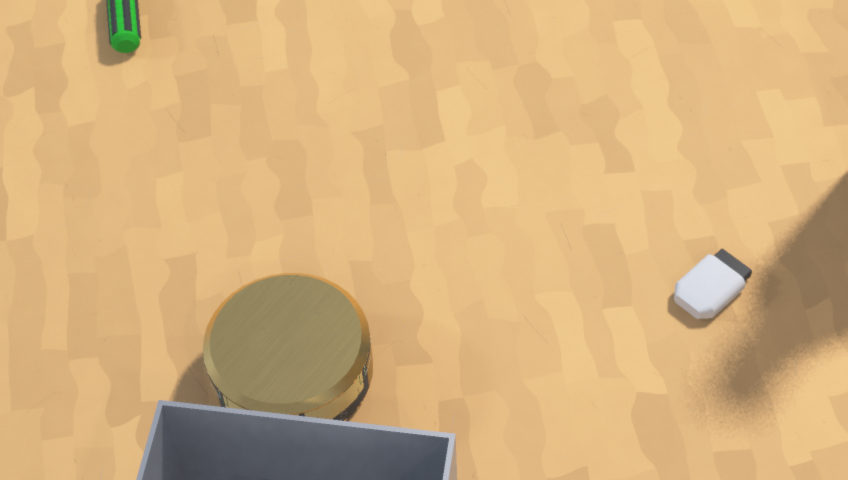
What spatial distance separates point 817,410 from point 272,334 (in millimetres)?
279

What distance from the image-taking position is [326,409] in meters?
0.802

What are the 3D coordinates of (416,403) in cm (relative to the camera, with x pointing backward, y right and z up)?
(-83.1, -0.4, -8.4)

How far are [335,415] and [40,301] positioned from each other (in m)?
0.185

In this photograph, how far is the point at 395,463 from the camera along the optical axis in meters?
0.771

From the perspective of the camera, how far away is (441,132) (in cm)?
93.7

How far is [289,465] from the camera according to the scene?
0.790 meters

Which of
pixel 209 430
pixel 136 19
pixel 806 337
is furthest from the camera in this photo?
pixel 136 19

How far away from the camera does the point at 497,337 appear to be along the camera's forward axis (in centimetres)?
85.3

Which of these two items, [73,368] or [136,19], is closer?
[73,368]

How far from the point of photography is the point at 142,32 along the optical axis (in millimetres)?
991

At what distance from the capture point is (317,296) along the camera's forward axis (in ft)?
2.723

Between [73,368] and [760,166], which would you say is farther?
[760,166]

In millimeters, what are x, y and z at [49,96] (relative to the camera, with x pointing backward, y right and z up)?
(-963, -223, 86)

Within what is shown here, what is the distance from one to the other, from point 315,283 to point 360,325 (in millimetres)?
36

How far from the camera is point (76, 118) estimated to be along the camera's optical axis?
3.125 feet

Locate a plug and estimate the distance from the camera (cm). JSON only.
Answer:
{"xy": [711, 284], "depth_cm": 85.5}

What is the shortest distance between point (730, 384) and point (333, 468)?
0.690 feet
